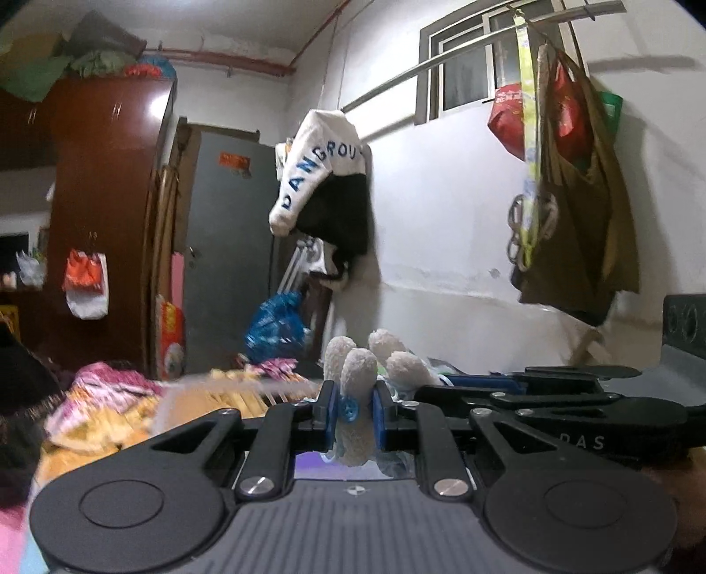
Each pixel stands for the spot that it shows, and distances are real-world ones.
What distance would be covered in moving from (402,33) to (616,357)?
1738mm

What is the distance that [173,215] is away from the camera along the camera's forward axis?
2.30 meters

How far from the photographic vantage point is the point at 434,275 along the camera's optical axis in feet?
3.77

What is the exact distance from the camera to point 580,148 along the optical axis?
1.732ft

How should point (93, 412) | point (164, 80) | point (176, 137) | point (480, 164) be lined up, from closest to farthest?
point (93, 412) → point (480, 164) → point (164, 80) → point (176, 137)

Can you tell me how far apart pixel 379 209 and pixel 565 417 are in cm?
141.9

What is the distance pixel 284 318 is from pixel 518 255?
1.28 m

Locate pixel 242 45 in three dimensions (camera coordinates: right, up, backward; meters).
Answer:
(-1.042, 2.516, -2.181)

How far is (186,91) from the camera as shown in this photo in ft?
7.18

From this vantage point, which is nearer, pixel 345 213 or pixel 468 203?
pixel 468 203

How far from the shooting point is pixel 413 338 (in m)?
1.23

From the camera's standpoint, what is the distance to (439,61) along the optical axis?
87.5cm

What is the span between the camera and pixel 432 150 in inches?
44.95

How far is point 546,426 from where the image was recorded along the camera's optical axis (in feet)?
0.34

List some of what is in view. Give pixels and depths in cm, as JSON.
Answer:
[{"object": "grey door", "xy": [230, 247], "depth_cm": 252.2}, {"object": "fuzzy cream toy", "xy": [358, 384], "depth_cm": 15.1}]

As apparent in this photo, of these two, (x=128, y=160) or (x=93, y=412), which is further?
(x=128, y=160)

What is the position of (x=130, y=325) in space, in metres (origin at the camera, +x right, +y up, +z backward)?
(-1.569, -0.081, -1.934)

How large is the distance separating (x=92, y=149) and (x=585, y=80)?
267.6 centimetres
